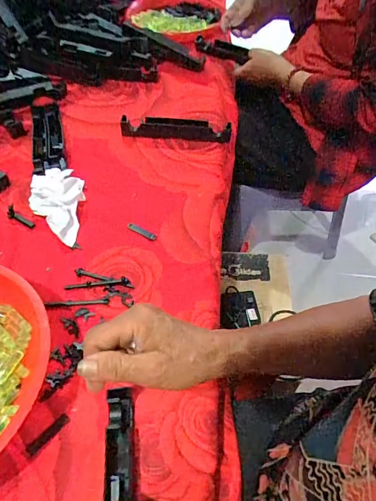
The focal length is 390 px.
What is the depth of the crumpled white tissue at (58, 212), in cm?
54.8
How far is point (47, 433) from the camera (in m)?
0.377
